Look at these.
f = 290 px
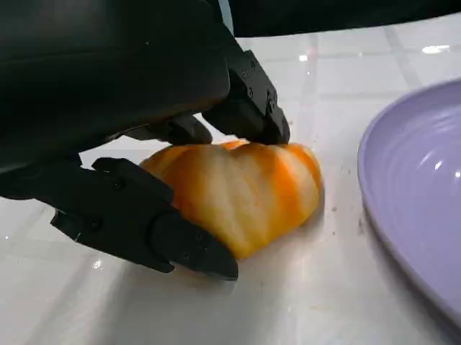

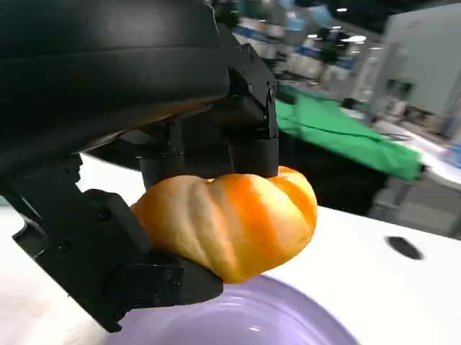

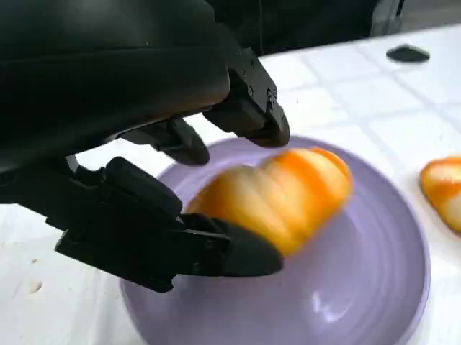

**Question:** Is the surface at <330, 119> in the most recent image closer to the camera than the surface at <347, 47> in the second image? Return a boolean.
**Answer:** True

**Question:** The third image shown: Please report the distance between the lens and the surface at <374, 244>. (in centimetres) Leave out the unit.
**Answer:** 19.2

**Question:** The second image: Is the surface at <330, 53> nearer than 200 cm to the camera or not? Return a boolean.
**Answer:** False

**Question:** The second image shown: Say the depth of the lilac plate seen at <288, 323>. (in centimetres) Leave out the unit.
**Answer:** 24.5

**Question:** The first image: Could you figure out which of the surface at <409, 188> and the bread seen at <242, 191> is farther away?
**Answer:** surface at <409, 188>

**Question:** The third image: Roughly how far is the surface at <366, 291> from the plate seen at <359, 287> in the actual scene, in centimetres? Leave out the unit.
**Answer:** 0.4

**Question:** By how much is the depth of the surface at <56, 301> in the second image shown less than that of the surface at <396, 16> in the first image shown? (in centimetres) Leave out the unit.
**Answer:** 28.2

